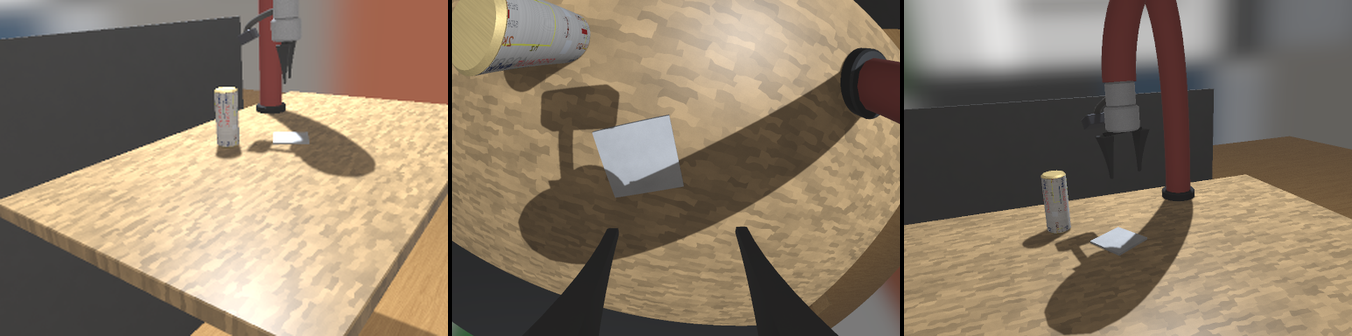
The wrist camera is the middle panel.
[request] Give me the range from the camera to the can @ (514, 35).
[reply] Depth: 8.1 cm.
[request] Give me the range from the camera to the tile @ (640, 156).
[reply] Depth: 24.0 cm.
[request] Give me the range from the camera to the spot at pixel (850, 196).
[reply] Depth: 27.9 cm.
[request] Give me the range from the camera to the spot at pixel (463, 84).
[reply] Depth: 19.0 cm.
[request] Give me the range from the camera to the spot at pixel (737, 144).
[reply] Depth: 24.0 cm.
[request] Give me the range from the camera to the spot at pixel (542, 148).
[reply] Depth: 23.7 cm.
